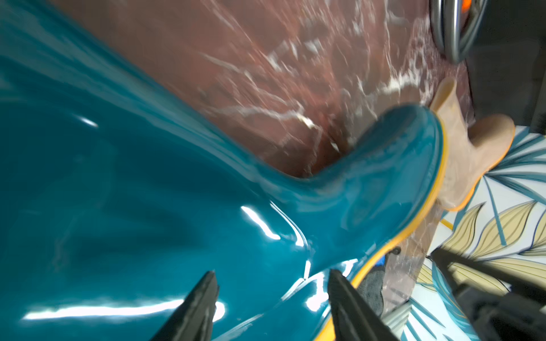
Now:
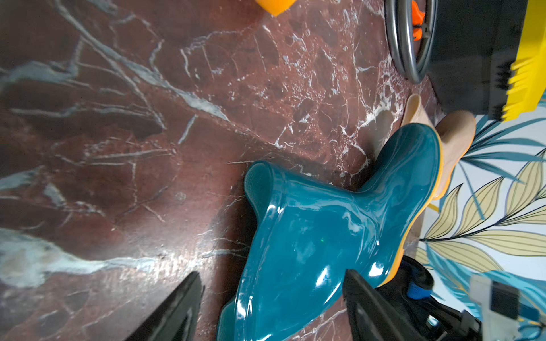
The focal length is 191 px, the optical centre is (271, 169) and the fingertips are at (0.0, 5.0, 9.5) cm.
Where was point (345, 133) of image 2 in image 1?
[361, 89]
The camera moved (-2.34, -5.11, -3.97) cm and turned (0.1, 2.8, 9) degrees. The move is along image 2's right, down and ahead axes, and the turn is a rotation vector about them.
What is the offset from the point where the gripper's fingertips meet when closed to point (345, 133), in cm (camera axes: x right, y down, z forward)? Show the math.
Match in image 1: (361, 89)
Lens distortion: small
With the camera's turn undone = (361, 89) rotated by (-0.1, -2.8, -9) degrees = (337, 79)
Parallax in y = 79 - 133 = -54 px
Pixels from centre = 79 - 169 = -90 px
Depth = (focal length * move down - pixels from centre * move ahead) / parallax = (191 * (-5.11) - (-90) * (-3.97)) / (-54) = (-976.01 - 357.3) / (-54) = -1333.31 / (-54) = 24.7 cm
Right of the camera: about 9.5 cm
Down from the camera: about -4.4 cm
Offset = (right, down, depth) - fingertips = (9.5, -4.4, 24.7) - (0.0, 5.0, 9.5) = (9.5, -9.4, 15.2) cm
Would the fingertips close on that exact spot? no
